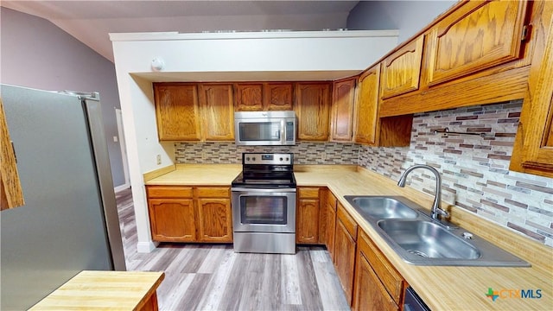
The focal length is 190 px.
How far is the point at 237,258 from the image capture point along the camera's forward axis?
2135 millimetres

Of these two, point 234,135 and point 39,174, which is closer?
point 39,174

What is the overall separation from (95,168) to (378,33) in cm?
247

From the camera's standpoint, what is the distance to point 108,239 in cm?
94

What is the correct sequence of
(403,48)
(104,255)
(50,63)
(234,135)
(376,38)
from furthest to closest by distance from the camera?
(50,63) → (234,135) → (376,38) → (403,48) → (104,255)

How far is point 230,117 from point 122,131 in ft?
12.2

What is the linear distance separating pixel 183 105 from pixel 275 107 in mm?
1174

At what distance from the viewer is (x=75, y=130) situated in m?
0.80

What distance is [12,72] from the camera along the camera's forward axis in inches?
107

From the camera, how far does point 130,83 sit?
202cm

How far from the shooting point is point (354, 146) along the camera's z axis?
2.62m

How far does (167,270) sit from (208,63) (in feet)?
7.32

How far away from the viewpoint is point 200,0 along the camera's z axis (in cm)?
225

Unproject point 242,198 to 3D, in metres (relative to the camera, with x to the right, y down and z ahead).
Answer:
(-0.39, 0.49, 2.11)

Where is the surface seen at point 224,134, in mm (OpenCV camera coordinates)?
(-688, -278, 2451)

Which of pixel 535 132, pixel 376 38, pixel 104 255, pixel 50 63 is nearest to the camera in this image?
pixel 535 132

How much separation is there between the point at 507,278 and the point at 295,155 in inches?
83.5

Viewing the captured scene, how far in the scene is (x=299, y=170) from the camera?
8.75ft

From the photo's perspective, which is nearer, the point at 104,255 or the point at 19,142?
the point at 19,142

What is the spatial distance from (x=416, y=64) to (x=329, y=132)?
4.34ft

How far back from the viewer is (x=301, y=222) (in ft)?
7.14

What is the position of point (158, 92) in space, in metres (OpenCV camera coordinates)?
(-1.49, -0.80, 2.35)

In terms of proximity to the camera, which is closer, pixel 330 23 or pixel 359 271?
pixel 359 271
